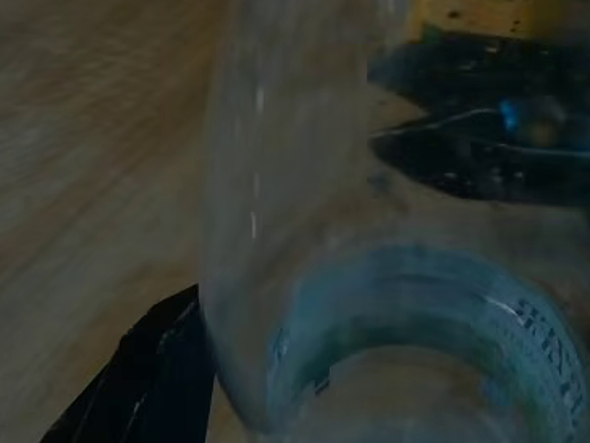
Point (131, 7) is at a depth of 41.1 cm.
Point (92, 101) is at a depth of 34.4 cm.
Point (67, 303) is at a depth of 25.8 cm.
